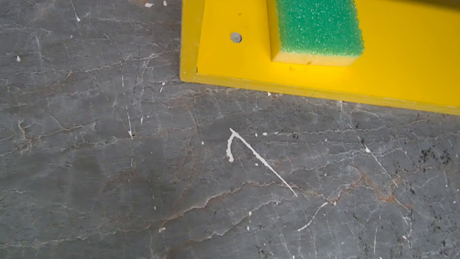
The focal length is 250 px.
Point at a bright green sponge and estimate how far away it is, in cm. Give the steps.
Position in the image: (315, 1)
Edge pixels: (267, 8), (353, 0)
Span in pixels = √((353 − 267)² + (8 − 0)²) = 86 px
Real span ≈ 7.1 cm
Depth = focal length × real span / span in pixels = 250 × 7.1 / 86 = 20.6 cm
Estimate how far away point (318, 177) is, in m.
0.20
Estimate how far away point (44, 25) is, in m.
0.20
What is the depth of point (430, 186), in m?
0.21
